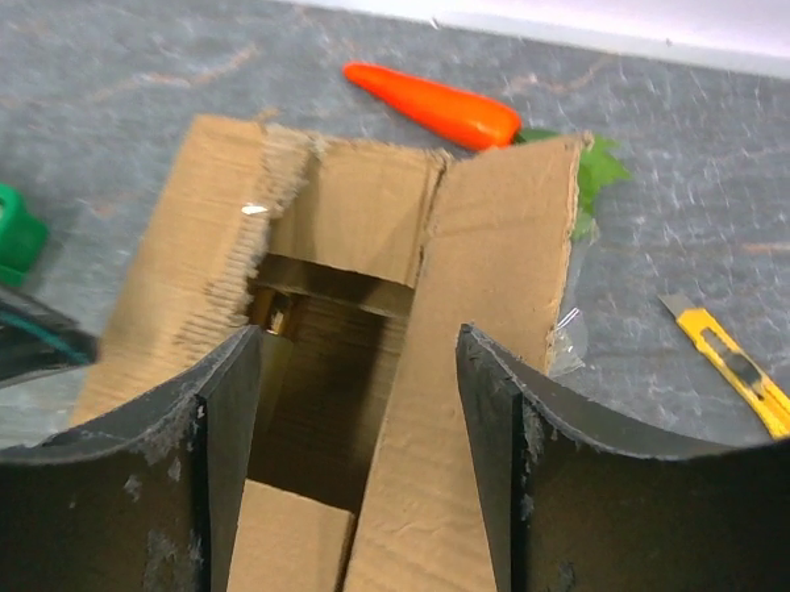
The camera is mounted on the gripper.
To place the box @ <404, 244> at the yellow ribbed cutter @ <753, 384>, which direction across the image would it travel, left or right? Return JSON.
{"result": "right"}
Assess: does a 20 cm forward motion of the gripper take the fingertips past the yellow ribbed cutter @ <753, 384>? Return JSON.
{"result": true}
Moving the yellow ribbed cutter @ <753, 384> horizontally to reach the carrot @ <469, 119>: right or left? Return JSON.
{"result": "left"}
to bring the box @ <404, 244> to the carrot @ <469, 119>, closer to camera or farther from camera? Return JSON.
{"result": "farther"}
